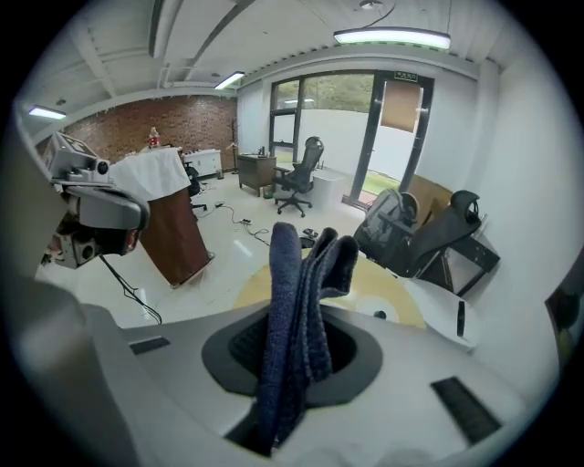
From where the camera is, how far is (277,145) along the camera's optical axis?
337.5 cm

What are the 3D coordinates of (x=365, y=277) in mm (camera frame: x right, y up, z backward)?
(255, -169, -442)

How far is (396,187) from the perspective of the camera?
2005 millimetres

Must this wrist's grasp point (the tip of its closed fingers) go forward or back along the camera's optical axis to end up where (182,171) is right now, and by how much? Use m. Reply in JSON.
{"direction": "forward", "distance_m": 0.510}

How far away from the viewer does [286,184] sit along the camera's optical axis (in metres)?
1.983

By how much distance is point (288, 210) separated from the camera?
232.7 cm

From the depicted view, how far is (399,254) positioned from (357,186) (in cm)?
190.5

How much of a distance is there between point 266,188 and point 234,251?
1.648m

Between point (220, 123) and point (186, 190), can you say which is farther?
point (220, 123)

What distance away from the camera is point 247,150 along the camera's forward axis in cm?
375.3

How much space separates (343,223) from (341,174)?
116.3 cm

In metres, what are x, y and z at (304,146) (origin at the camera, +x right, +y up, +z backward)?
(0.242, 1.968, -2.903)

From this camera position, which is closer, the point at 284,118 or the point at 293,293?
the point at 293,293

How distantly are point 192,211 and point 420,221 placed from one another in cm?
243.3

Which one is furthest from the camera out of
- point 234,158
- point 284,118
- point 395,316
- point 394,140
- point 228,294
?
point 234,158

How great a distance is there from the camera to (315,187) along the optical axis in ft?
7.452

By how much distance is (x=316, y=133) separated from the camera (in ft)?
8.471

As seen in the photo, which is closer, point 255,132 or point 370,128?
point 370,128

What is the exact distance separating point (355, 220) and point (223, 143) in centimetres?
443.7

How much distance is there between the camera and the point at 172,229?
70.5 centimetres

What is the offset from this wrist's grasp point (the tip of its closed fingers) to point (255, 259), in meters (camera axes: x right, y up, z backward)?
(-0.393, -0.253, -1.288)

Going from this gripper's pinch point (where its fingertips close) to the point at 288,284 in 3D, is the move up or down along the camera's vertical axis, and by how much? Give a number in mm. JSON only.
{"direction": "up", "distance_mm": 22}

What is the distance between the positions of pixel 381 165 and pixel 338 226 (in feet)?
4.521

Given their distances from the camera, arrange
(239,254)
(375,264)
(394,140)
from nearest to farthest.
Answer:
(375,264), (239,254), (394,140)

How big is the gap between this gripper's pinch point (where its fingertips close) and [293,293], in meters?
0.040

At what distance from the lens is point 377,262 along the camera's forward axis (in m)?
0.856

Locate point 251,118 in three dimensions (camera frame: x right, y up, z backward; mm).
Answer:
(-1191, 3151, -3109)
